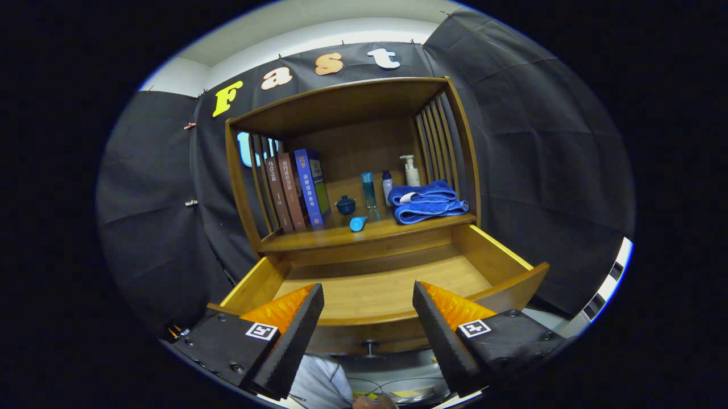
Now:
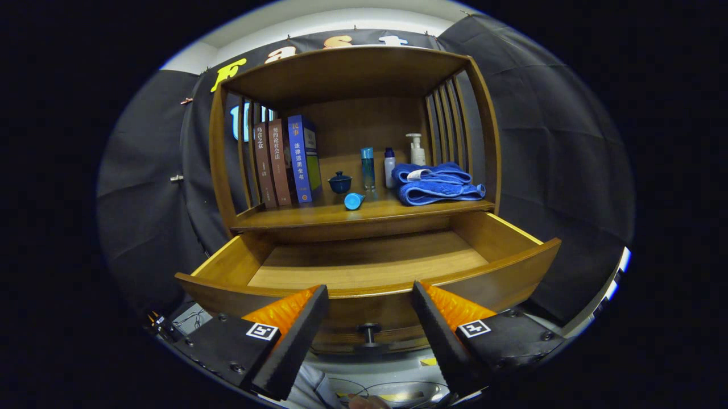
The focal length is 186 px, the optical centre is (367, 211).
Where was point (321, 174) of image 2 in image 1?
[329, 198]
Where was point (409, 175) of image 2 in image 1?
[401, 198]
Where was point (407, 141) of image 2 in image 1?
[402, 162]
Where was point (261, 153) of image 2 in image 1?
[275, 185]
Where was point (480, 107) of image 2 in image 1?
[459, 130]
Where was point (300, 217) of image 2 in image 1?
[314, 240]
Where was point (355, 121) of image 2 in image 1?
[353, 147]
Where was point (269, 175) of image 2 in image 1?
[284, 203]
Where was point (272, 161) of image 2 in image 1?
[285, 191]
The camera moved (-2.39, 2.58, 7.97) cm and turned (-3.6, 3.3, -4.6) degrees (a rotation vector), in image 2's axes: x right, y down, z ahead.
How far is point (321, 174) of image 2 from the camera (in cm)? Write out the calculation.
In image 1: (329, 198)
Lens distortion: too large to triangulate
Depth by eye ~ 62.3 cm
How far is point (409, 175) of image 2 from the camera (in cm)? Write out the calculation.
In image 1: (401, 198)
Lens distortion: too large to triangulate
Depth by eye ~ 35.7 cm
